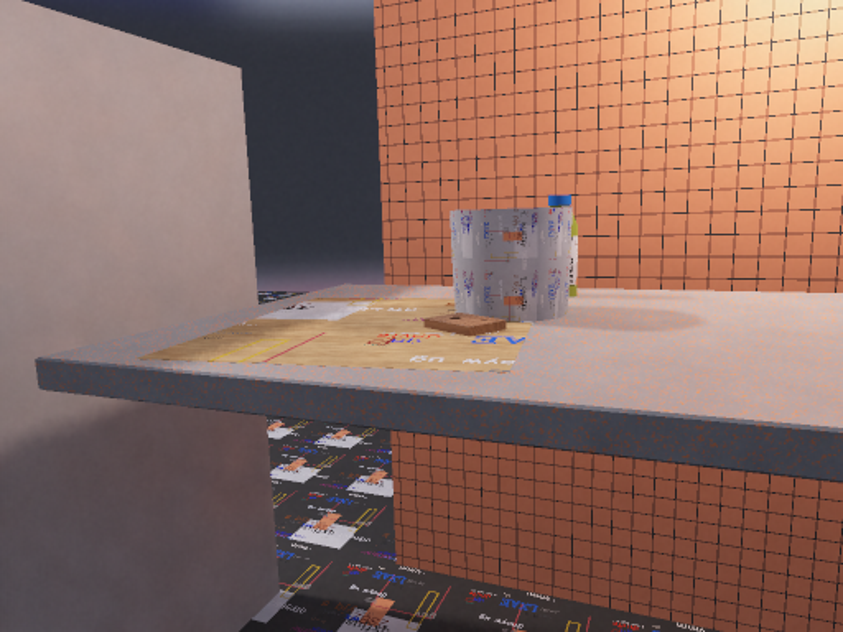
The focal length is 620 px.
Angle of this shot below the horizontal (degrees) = 10 degrees
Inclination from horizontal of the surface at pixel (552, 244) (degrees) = 89 degrees
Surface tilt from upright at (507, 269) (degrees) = 2 degrees
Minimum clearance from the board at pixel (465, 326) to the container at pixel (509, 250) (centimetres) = 1.3 cm
